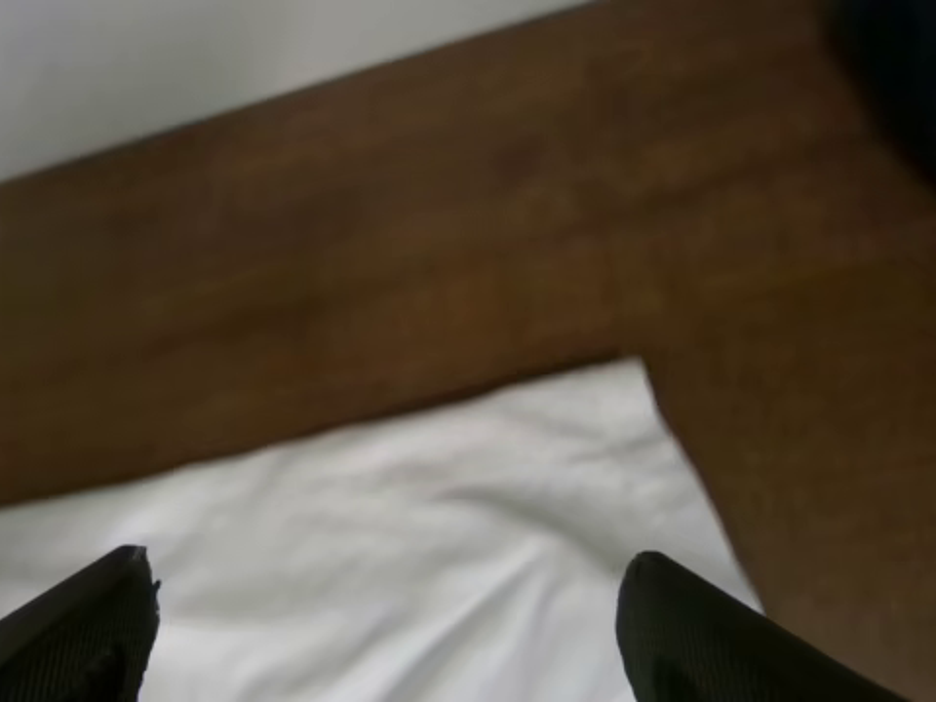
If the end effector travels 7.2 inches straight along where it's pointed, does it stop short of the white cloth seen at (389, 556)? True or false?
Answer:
false
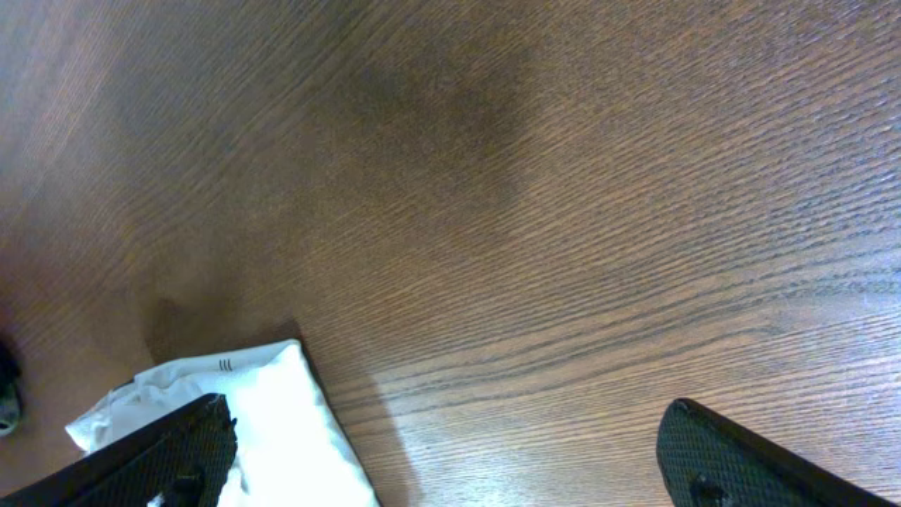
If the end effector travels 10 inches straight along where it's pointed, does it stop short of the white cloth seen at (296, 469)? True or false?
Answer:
false
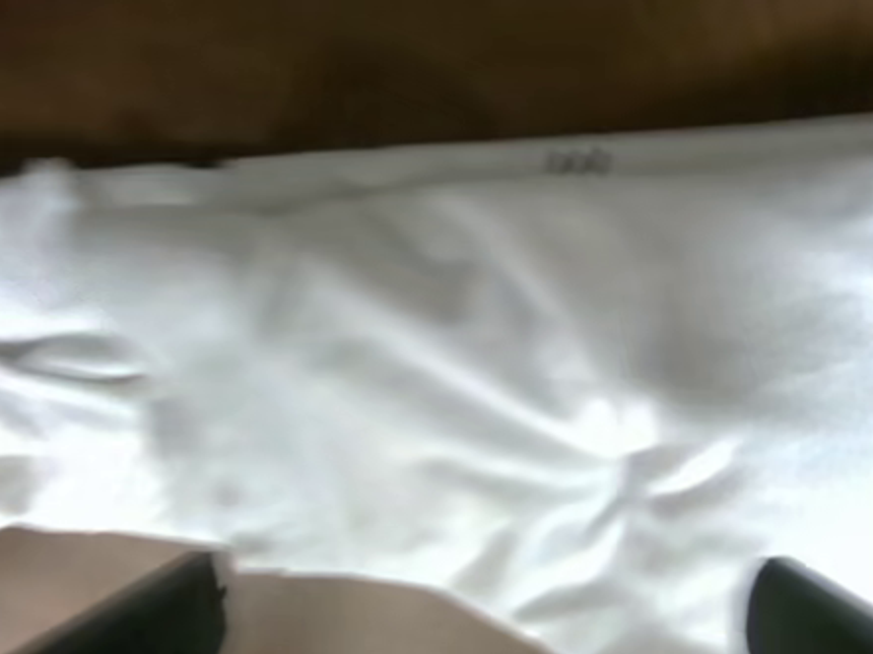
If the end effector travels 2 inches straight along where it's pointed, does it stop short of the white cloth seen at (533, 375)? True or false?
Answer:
true
